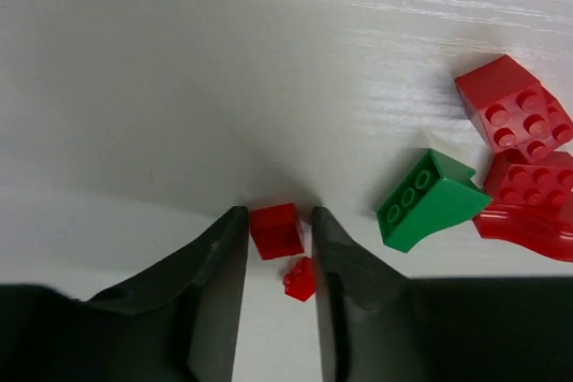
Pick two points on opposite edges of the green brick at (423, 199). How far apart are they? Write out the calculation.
Real size ≈ 2.1 cm
Edges: (409, 173), (441, 229)
Size in the image = √((441 - 409)² + (229 - 173)²) = 64 px
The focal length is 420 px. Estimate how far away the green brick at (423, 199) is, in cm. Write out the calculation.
Distance = focal length × real size / size in the image = 420 × 2.1 / 64 = 13.8 cm
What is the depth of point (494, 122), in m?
0.11
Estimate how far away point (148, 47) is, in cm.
11.8
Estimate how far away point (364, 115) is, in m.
0.13
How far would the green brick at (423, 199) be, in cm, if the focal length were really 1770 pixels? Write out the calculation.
Distance = focal length × real size / size in the image = 1770 × 2.1 / 64 = 58.1 cm
